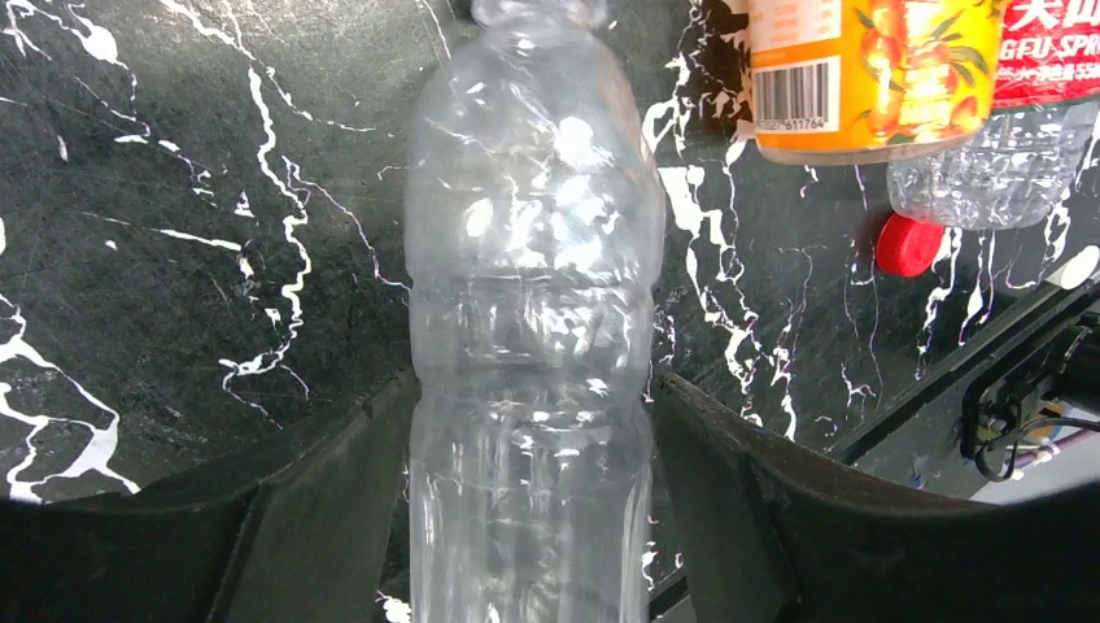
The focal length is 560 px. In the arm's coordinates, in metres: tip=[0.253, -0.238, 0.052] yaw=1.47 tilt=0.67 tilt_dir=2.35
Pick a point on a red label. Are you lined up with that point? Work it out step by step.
Red label: pixel (1048, 68)
Going straight down, the gripper lands at: (530, 383)
Gap right in the picture ≈ 0.175 m
Gap up in the picture ≈ 0.081 m
Picture right, in the arm's axes = (cos(yaw), sin(yaw)) = (cos(1.47), sin(1.47)) = (0.101, 0.995)
Picture up, in the arm's axes = (-sin(yaw), cos(yaw)) = (-0.995, 0.101)
Move = gap right · picture right + gap up · picture up = 0.175 · (0.101, 0.995) + 0.081 · (-0.995, 0.101) = (-0.063, 0.182) m
New position = tip + move = (0.253, -0.238) + (-0.063, 0.182) = (0.190, -0.056) m
Length of the move = √((-0.063)² + 0.182²) = 0.193 m
Lined up (within 0.02 m)? 0.193 ≥ 0.02, so no
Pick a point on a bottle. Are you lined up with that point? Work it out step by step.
Bottle: pixel (532, 187)
Going straight down, the gripper lands at: (530, 383)
Gap right in the picture ≈ -0.001 m
Gap up in the picture ≈ 0.052 m
Picture right, in the arm's axes = (cos(yaw), sin(yaw)) = (cos(1.47), sin(1.47)) = (0.101, 0.995)
Picture up, in the arm's axes = (-sin(yaw), cos(yaw)) = (-0.995, 0.101)
Move = gap right · picture right + gap up · picture up = -0.001 · (0.101, 0.995) + 0.052 · (-0.995, 0.101) = (-0.052, 0.004) m
New position = tip + move = (0.253, -0.238) + (-0.052, 0.004) = (0.201, -0.234) m
Length of the move = √((-0.052)² + 0.004²) = 0.052 m
Lined up (within 0.02 m)? 0.052 ≥ 0.02, so no
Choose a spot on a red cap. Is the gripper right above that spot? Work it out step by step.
Red cap: pixel (911, 239)
Going straight down, the gripper lands at: (530, 383)
Gap right in the picture ≈ 0.204 m
Gap up in the picture ≈ 0.014 m
Picture right, in the arm's axes = (cos(yaw), sin(yaw)) = (cos(1.47), sin(1.47)) = (0.101, 0.995)
Picture up, in the arm's axes = (-sin(yaw), cos(yaw)) = (-0.995, 0.101)
Move = gap right · picture right + gap up · picture up = 0.204 · (0.101, 0.995) + 0.014 · (-0.995, 0.101) = (0.007, 0.204) m
New position = tip + move = (0.253, -0.238) + (0.007, 0.204) = (0.260, -0.034) m
Length of the move = √(0.007² + 0.204²) = 0.204 m
Lined up (within 0.02 m)? 0.204 ≥ 0.02, so no
